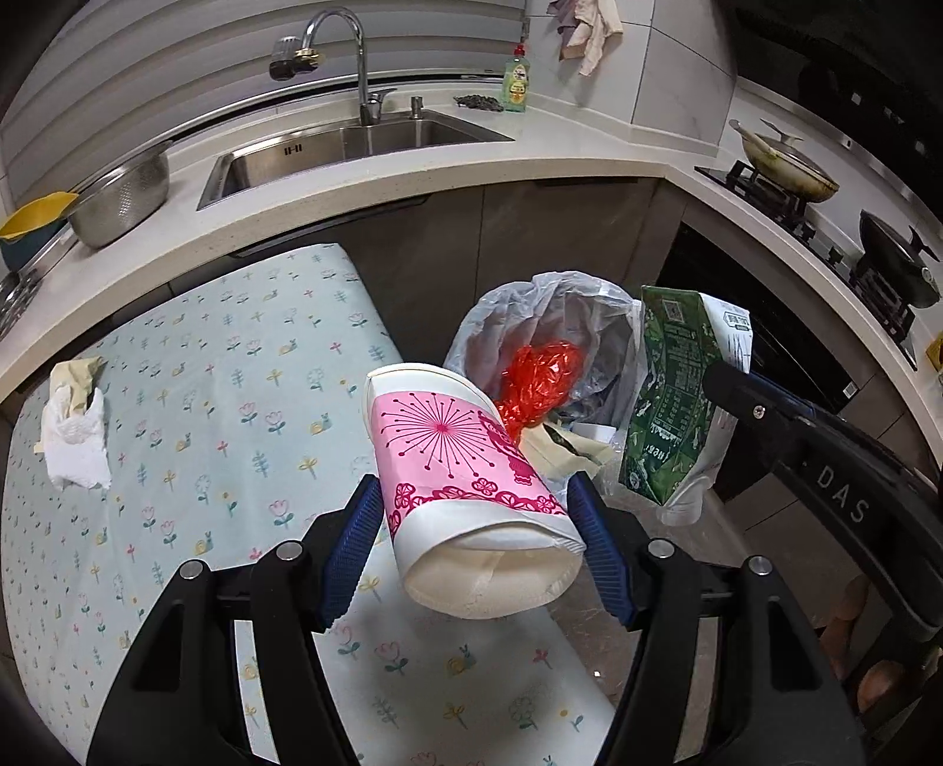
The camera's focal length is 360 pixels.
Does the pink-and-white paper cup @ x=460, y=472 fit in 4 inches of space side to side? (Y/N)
Y.
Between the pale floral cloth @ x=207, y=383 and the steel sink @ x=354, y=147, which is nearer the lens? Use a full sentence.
The nearer to the camera, of the steel sink @ x=354, y=147 and the pale floral cloth @ x=207, y=383, is the pale floral cloth.
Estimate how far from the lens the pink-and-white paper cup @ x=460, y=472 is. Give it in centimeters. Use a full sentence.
The pink-and-white paper cup @ x=460, y=472 lies at roughly 9.7 centimeters from the camera.
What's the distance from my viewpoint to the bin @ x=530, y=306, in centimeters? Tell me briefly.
The bin @ x=530, y=306 sits 36.3 centimeters from the camera.
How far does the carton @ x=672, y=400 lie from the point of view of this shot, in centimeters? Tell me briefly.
The carton @ x=672, y=400 sits 16.4 centimeters from the camera.
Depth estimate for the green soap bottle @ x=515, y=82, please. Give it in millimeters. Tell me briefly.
The green soap bottle @ x=515, y=82 sits 751 millimeters from the camera.
